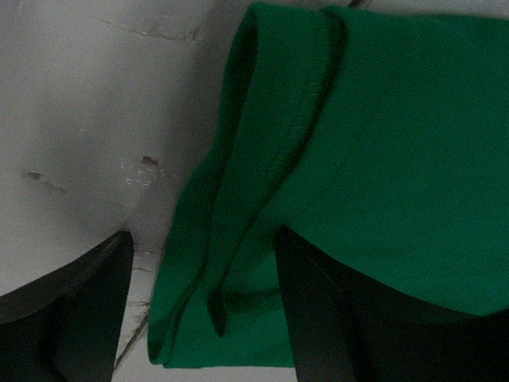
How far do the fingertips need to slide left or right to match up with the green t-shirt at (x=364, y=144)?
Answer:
Right by 1.9 inches
